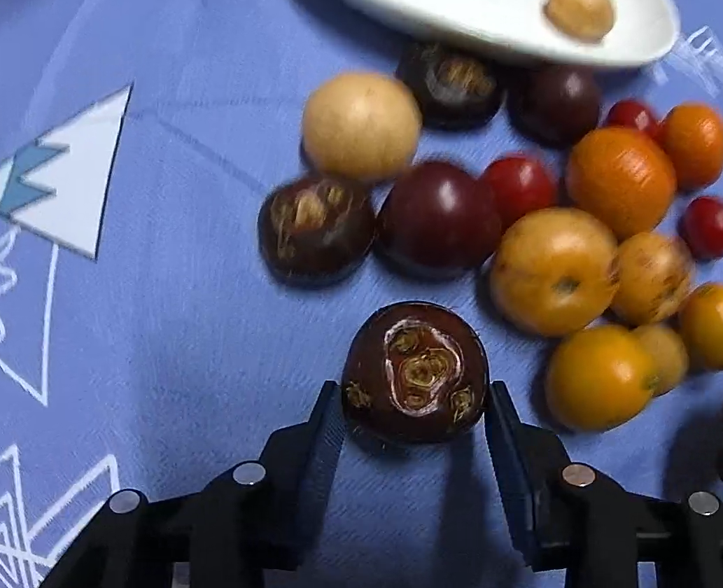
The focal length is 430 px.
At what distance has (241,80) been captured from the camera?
0.179m

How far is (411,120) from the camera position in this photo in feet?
0.486

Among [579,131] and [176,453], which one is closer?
[176,453]

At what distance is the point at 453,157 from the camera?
0.562 ft

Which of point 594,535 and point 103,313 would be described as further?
point 103,313

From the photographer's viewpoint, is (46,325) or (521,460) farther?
(46,325)

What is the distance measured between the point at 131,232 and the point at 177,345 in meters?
0.052

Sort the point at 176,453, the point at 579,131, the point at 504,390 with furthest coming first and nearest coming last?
the point at 579,131 → the point at 176,453 → the point at 504,390

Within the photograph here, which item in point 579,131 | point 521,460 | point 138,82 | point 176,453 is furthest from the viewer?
point 138,82

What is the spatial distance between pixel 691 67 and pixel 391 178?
270mm

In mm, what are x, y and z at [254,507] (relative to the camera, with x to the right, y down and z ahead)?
(-22, 41, 75)

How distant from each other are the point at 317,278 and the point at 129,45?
0.182 meters

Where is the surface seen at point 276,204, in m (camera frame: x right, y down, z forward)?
(-0.029, -0.030, 0.141)

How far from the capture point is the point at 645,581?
0.397ft

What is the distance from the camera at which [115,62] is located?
0.597ft

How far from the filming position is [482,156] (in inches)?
6.79

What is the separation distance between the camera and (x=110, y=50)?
0.185 m

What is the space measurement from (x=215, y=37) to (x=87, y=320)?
0.151 metres

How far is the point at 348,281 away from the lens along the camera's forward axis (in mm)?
155

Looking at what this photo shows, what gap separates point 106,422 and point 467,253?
143 mm

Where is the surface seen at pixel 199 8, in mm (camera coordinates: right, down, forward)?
(-99, -161, 195)

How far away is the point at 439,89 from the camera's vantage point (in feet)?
0.520

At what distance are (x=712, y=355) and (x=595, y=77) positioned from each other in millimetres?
167
